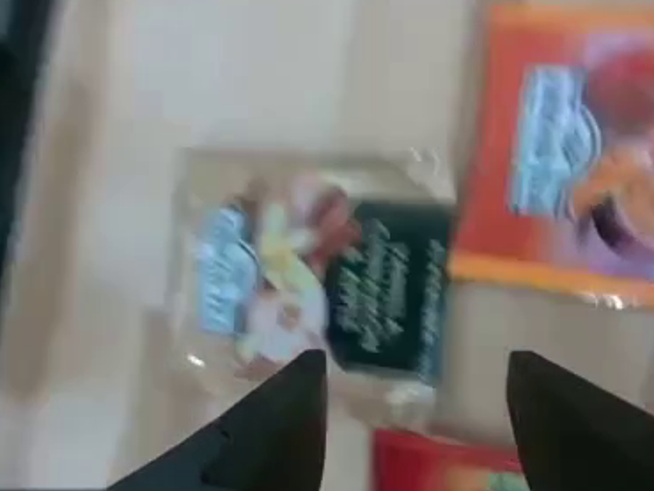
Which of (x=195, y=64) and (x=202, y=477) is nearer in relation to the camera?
(x=202, y=477)

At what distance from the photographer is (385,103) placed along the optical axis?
0.14 meters

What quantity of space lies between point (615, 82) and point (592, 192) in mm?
25

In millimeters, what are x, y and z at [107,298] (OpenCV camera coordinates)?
(-64, 16, 171)

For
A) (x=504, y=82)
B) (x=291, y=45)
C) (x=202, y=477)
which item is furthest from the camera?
(x=291, y=45)

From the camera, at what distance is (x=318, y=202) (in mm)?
148

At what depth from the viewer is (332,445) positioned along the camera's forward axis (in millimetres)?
142

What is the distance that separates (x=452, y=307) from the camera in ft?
0.44

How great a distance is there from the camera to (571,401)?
0.258 feet

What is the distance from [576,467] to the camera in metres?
0.07

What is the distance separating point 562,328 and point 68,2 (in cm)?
17.2

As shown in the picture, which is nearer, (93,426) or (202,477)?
(202,477)

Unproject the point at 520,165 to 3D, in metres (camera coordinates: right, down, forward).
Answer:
(0.045, -0.018, 0.131)

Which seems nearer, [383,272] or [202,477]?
[202,477]

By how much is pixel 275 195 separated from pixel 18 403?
0.344 feet

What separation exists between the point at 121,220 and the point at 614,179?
132 millimetres

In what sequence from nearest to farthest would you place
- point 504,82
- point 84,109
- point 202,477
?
1. point 202,477
2. point 504,82
3. point 84,109

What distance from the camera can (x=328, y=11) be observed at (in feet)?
0.50

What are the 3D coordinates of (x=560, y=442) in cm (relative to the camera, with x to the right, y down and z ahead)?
(3.4, 2.9, 8.0)

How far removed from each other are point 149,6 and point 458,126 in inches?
3.90

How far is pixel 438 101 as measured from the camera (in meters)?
0.14

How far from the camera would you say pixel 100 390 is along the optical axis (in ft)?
0.55

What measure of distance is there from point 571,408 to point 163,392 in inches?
4.59
